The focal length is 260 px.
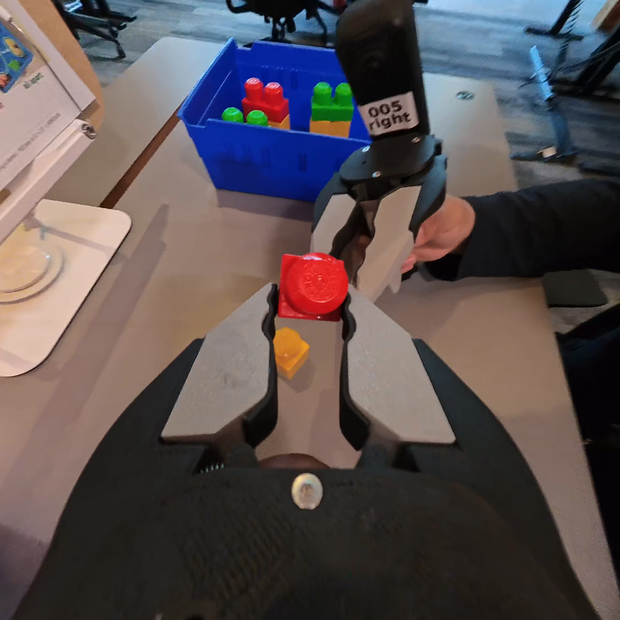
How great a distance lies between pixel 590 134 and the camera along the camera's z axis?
1.878 m

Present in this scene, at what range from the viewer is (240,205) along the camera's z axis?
37.3 cm

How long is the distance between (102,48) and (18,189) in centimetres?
319.5

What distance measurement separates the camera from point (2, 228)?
18.7 centimetres

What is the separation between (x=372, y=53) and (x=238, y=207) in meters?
0.257

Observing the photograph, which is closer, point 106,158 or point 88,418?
point 88,418

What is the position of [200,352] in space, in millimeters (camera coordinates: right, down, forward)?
(-37, 14, 87)

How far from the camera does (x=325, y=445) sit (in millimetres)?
240

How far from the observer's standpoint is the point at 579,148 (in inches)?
70.51

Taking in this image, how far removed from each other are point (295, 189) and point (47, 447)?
383 mm

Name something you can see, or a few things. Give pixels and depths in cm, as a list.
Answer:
- yellow one-stud block [290, 352]: 22.2 cm
- grey table [188, 268]: 32.1 cm
- blue bin [268, 161]: 32.6 cm
- red one-stud block [313, 288]: 10.9 cm

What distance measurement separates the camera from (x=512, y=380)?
0.896 feet

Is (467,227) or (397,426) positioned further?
(467,227)

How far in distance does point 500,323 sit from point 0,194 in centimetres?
47.9

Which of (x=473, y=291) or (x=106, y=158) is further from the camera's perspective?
(x=106, y=158)

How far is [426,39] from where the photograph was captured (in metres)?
2.503

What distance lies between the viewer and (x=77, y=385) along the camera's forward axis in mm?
255

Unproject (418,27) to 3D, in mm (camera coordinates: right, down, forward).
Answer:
(1080, -2818, 2593)
